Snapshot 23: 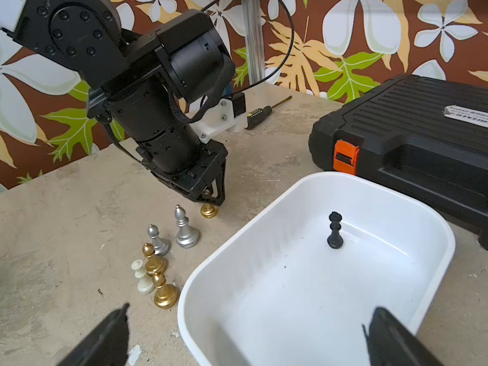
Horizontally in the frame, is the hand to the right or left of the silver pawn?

Right.

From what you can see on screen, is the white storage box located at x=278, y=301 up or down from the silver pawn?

Down.

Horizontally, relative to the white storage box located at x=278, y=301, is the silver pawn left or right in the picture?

Left.

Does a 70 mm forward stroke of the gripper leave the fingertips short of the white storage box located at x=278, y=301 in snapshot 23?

Yes.

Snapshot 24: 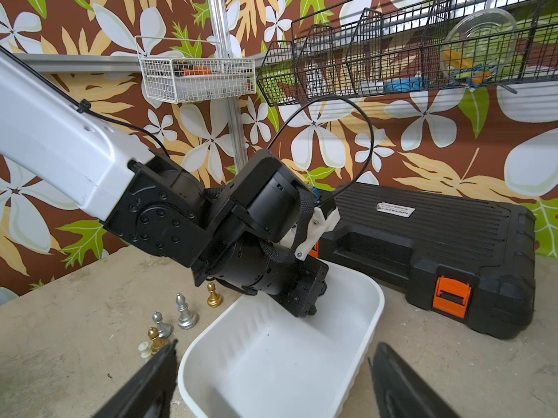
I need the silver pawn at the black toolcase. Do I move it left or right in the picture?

Right.

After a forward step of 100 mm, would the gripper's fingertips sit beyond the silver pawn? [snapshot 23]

No.

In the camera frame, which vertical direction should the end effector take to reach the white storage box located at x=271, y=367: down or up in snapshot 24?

Down.

